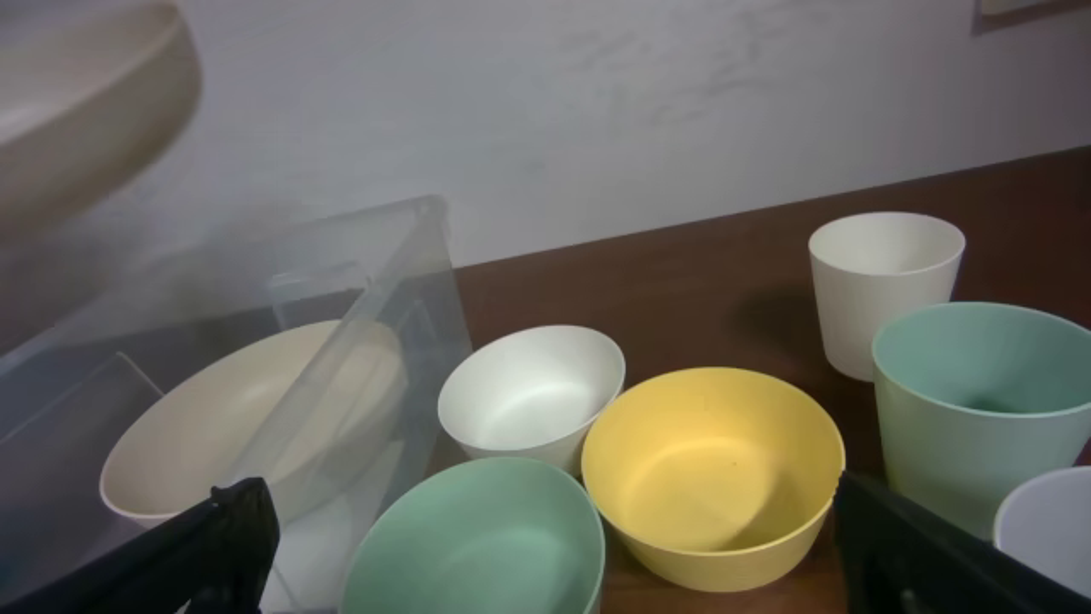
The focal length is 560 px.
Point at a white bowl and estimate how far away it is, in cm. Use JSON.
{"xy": [524, 398], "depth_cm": 40.0}
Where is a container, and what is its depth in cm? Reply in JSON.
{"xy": [350, 270], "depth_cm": 44.5}
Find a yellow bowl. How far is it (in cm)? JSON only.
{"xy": [713, 451], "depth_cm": 31.6}
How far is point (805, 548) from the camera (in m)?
0.231
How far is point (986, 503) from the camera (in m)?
0.215
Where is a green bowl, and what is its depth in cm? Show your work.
Location: (483, 546)
Endpoints: (367, 535), (602, 535)
Size in the image = 602 - 367 = 235 px
Physical size ≈ 11.4 cm
Depth = focal length * physical size / size in the image = 560 * 11.4 / 235 = 27.2 cm
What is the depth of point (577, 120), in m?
0.560
